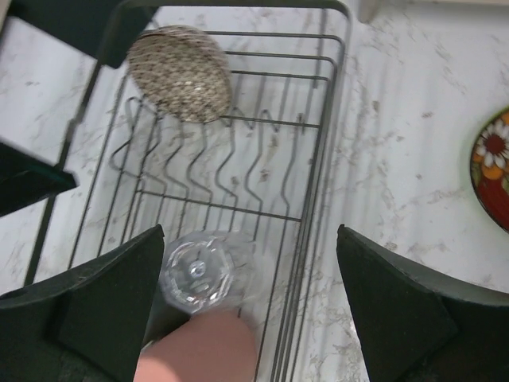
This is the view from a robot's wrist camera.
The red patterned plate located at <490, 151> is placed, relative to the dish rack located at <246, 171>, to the right in this shot.
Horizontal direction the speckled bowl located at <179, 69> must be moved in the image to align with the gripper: right.
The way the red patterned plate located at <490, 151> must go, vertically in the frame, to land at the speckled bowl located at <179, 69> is up.
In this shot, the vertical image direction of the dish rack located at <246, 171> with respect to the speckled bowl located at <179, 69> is down.
